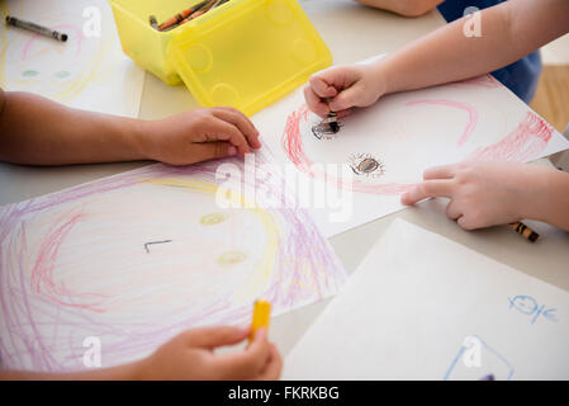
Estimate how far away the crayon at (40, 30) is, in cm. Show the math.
Opposite edges: (5, 19), (68, 38)
Actual span ≈ 12.4 cm
Apparent span = √((68 - 5)² + (38 - 19)²) = 66 px
Focal length ≈ 430 px
Distance = focal length × actual span / apparent span = 430 × 12.4 / 66 = 80.8 cm
